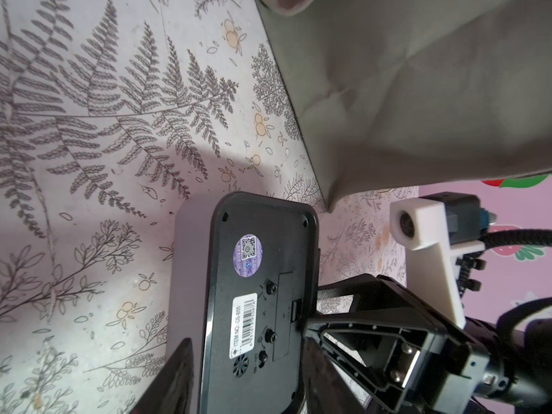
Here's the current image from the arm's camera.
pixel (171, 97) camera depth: 0.133 m
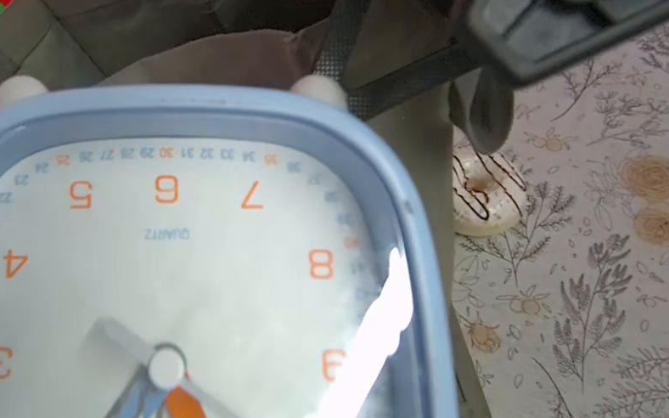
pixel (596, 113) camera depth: 0.530 m
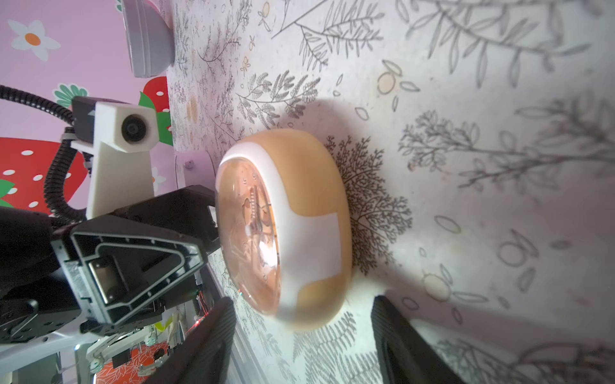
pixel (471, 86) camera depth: 0.062 m
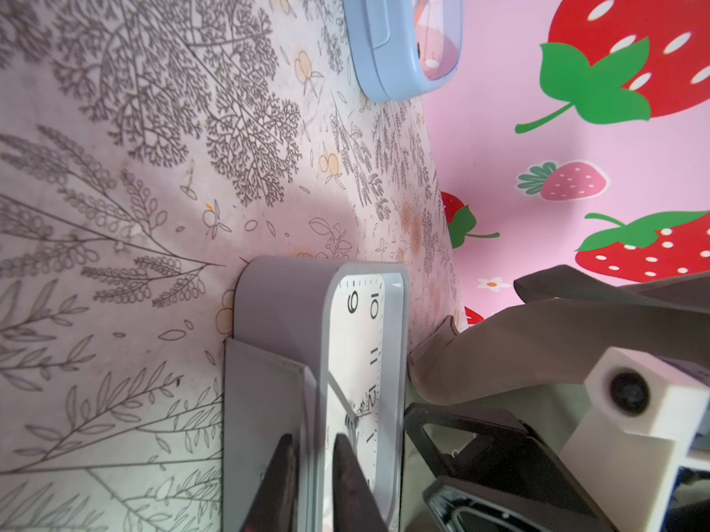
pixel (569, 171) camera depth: 0.405 m
